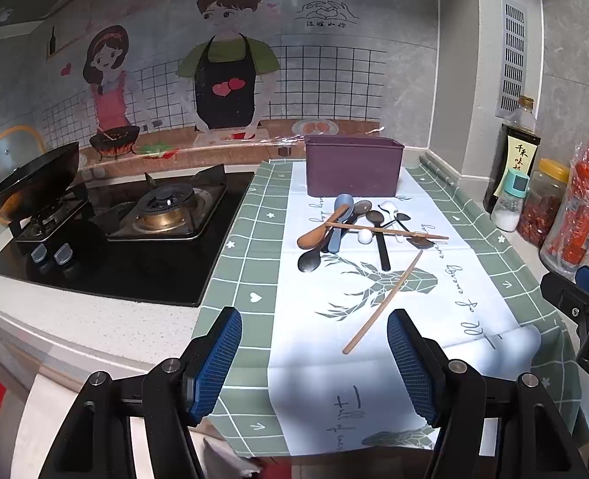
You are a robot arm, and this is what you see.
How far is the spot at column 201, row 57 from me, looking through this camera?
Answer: 0.543 m
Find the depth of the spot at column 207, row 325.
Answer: 0.267 m
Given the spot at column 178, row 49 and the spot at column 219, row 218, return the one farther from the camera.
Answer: The spot at column 178, row 49
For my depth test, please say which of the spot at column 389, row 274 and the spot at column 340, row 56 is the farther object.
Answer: The spot at column 340, row 56
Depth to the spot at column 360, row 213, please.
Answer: 0.455 m
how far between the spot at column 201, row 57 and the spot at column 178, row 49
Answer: 0.074 m
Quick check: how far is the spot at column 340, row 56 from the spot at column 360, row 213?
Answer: 0.406 m
